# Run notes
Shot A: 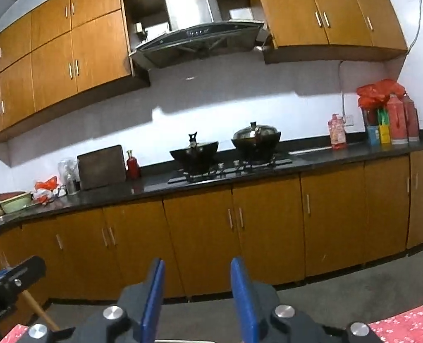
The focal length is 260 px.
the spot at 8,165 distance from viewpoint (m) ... 1.96
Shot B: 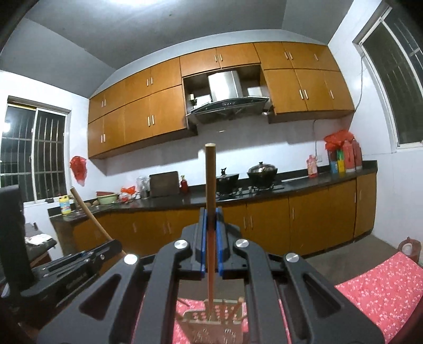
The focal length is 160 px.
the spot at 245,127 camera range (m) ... 1.86
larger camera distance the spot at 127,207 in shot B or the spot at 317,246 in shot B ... spot at 127,207 in shot B
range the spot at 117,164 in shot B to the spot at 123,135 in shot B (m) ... 0.69
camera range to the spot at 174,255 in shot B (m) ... 0.07
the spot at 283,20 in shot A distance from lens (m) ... 1.38
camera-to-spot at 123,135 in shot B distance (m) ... 1.75
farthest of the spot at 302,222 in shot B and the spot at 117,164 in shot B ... spot at 117,164 in shot B
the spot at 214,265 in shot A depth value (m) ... 1.39
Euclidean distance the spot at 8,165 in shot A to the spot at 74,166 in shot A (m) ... 0.93
